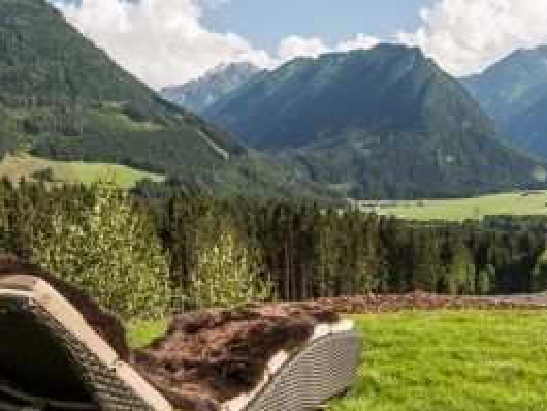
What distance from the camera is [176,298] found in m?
57.7

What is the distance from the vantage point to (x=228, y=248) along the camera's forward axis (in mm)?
44126

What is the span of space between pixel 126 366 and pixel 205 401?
2.44 ft

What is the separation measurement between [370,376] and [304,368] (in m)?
1.83

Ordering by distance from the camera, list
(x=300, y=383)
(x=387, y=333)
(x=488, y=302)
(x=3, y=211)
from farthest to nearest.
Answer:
(x=3, y=211) > (x=488, y=302) > (x=387, y=333) > (x=300, y=383)

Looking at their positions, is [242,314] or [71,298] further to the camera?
[242,314]

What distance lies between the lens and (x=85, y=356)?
12.8ft

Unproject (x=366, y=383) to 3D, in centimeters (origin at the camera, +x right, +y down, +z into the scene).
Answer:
(106, 201, 738)

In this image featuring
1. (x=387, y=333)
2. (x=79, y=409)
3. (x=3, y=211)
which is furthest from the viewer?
(x=3, y=211)

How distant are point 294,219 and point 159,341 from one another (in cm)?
6214

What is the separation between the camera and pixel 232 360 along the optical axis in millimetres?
5731

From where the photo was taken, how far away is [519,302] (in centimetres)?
1476

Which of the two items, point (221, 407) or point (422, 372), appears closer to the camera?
point (221, 407)

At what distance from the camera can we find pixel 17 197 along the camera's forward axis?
214ft

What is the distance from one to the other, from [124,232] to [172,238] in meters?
26.0

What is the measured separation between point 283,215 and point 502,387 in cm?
6285

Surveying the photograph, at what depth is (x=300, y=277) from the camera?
70319mm

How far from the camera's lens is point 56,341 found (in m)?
3.89

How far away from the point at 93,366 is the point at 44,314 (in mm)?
439

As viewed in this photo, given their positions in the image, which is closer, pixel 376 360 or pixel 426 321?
pixel 376 360

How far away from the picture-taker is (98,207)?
3397cm

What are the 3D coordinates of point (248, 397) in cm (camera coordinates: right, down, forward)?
(-18, 151, 521)

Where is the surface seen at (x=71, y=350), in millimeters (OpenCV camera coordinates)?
(-1125, 818, 3846)
